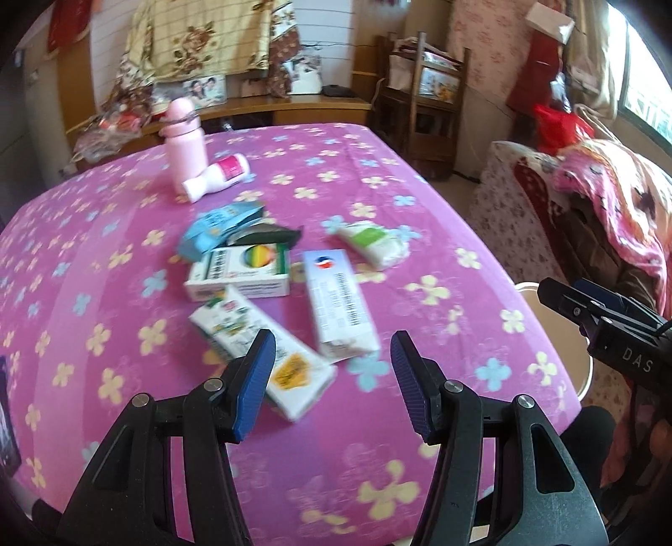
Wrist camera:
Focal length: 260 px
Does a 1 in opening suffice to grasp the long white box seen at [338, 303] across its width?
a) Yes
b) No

b

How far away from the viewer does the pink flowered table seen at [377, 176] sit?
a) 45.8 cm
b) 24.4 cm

a

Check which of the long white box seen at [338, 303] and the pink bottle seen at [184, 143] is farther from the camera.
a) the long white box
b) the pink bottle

b

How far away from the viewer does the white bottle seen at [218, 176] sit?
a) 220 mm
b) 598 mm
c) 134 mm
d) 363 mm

d

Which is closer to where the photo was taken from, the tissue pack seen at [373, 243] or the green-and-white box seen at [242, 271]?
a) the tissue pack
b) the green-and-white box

b

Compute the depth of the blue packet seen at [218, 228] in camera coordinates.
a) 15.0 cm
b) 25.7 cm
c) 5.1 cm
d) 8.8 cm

b

